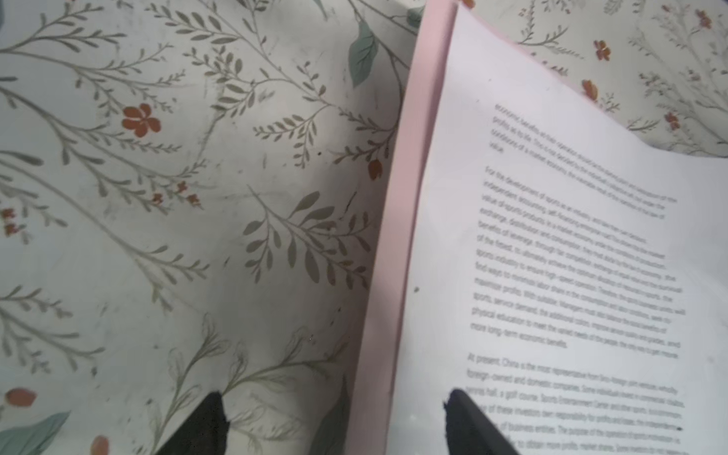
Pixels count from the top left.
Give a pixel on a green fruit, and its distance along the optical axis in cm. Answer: The camera can't see the green fruit from here.
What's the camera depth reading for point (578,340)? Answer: 17.9 cm
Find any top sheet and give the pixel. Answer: (581,229)
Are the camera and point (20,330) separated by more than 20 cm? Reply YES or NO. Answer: NO
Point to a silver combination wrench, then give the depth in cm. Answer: I don't see any silver combination wrench in this image.
